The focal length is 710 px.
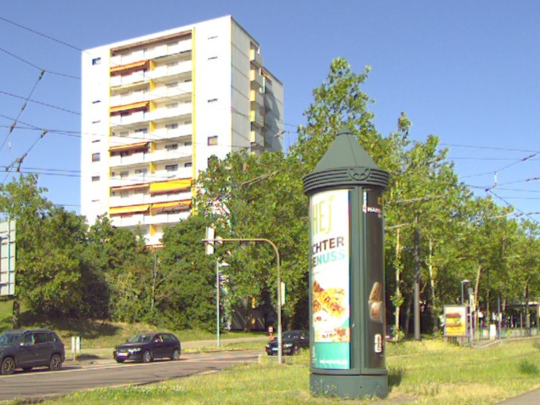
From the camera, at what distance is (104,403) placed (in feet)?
41.8

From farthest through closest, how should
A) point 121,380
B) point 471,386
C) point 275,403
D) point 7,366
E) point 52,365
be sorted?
1. point 52,365
2. point 7,366
3. point 121,380
4. point 471,386
5. point 275,403

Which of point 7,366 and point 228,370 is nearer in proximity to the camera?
point 228,370

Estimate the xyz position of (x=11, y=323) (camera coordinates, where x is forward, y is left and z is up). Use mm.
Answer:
(50427, 19202, -8523)

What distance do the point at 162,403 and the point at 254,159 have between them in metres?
64.5

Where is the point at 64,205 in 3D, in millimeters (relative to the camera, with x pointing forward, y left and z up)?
(70829, 20900, -36)

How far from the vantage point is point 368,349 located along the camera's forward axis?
14.2 m

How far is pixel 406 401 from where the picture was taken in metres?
11.9

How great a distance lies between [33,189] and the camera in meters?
52.1

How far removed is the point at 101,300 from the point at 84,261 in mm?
3787

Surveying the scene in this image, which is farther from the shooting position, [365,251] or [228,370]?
[228,370]

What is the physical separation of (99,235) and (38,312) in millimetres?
15890

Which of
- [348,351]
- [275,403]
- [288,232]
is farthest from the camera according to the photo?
[288,232]

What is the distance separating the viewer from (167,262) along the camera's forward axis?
224 ft

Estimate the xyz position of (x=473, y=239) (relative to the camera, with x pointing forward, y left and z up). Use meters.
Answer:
(62.92, -16.46, -3.19)

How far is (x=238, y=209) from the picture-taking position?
238 ft

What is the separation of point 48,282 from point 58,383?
30988 millimetres

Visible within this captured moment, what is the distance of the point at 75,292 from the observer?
166 ft

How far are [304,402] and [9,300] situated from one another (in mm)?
48588

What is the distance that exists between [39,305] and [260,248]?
2367 cm

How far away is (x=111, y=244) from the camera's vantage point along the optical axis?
62632 mm

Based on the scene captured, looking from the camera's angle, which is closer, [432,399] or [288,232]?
[432,399]

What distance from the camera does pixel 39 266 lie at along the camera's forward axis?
1866 inches
